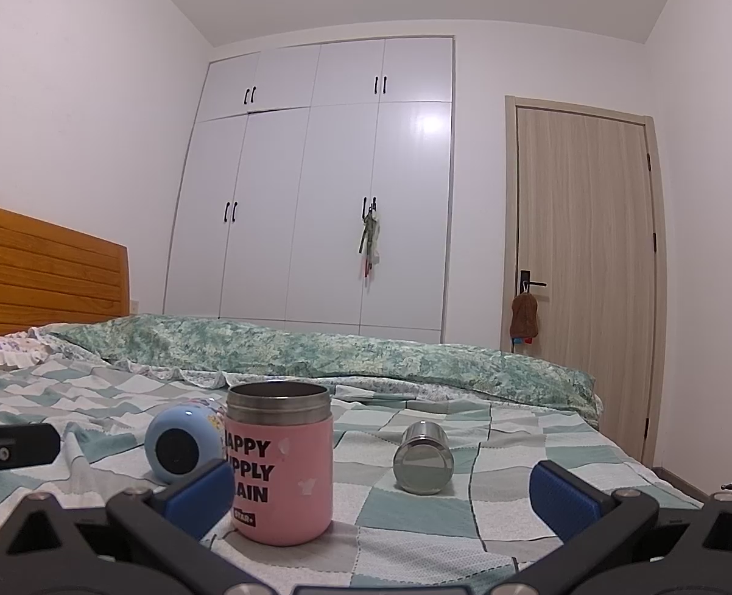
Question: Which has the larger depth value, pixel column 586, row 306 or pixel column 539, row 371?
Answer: Pixel column 586, row 306 lies farther out.

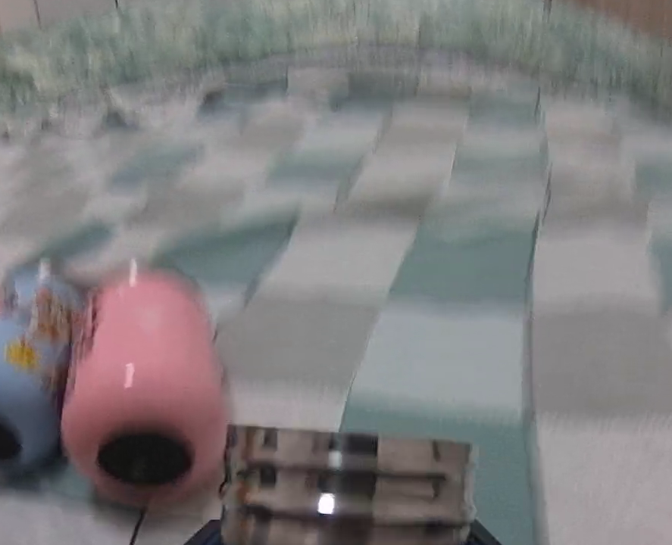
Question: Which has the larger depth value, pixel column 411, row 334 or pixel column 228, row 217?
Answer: Pixel column 228, row 217 lies farther out.

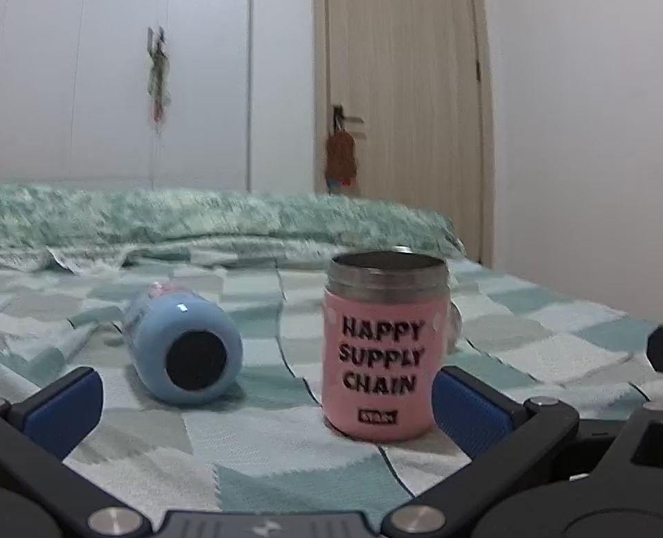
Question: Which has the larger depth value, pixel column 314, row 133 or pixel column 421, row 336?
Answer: Pixel column 314, row 133 lies farther out.

